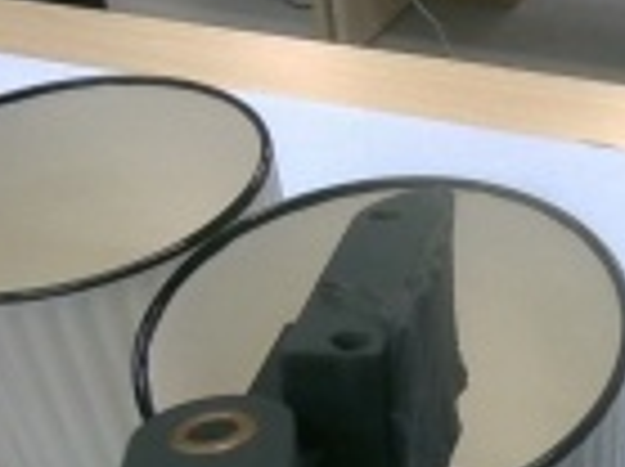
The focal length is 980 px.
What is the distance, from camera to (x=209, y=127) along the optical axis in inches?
9.85

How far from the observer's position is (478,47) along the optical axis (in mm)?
1983

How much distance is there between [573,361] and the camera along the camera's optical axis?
0.617ft

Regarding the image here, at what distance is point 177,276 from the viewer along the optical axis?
0.627 ft

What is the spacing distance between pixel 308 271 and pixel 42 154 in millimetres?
86

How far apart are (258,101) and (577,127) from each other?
14.4 cm

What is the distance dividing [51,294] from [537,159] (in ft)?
0.782

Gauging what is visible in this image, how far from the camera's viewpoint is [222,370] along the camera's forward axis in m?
0.198

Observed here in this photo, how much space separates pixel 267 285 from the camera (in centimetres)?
20.6

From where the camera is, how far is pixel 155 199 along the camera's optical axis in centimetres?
26.6

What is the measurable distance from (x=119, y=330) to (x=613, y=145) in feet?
0.941

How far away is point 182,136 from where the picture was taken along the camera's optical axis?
0.256 metres

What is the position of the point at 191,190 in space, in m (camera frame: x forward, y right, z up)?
(0.260, -0.029, 0.011)

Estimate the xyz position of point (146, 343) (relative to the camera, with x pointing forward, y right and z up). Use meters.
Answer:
(0.177, -0.027, -0.018)

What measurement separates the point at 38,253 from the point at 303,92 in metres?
0.250

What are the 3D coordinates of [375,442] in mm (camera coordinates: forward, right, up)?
(77, 5, -16)

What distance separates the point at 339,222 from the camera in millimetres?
210
